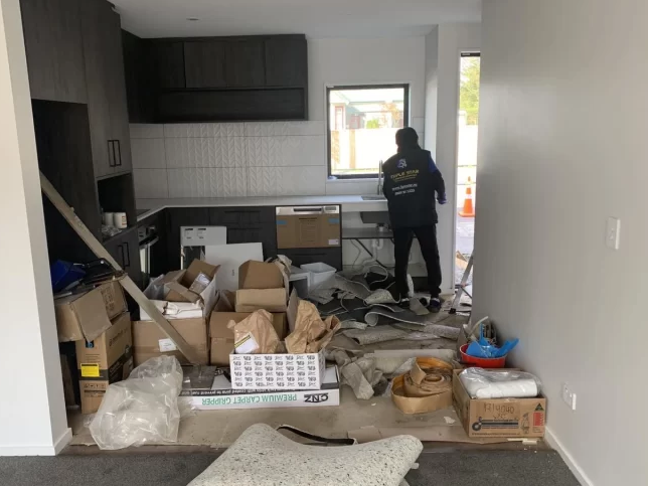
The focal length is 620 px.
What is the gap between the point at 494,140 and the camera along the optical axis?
12.6ft

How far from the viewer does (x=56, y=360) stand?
303 centimetres

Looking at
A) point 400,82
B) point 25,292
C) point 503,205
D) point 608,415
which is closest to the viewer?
point 608,415

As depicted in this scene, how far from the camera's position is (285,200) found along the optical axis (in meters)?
5.90

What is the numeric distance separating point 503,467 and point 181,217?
154 inches

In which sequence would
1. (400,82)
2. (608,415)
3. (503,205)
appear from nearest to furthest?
1. (608,415)
2. (503,205)
3. (400,82)

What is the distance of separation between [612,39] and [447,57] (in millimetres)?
2979

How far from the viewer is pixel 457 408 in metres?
3.27

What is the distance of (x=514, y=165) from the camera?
3478 millimetres

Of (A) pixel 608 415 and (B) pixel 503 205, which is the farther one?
(B) pixel 503 205

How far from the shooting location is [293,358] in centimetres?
335

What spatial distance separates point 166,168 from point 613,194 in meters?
4.79

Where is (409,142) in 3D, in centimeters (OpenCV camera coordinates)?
(71, -84, 519)

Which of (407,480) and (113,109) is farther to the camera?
(113,109)

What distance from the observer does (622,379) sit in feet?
7.42

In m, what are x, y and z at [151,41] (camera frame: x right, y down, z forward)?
(-1.57, -1.82, 5.61)

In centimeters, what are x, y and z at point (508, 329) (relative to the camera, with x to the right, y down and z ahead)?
(109, 51, 364)

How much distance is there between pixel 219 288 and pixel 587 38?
10.7ft

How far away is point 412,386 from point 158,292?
1.74m

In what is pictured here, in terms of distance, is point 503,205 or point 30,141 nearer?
point 30,141

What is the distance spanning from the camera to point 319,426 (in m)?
3.20

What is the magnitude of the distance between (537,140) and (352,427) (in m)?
1.74

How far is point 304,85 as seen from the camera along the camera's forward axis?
5770mm
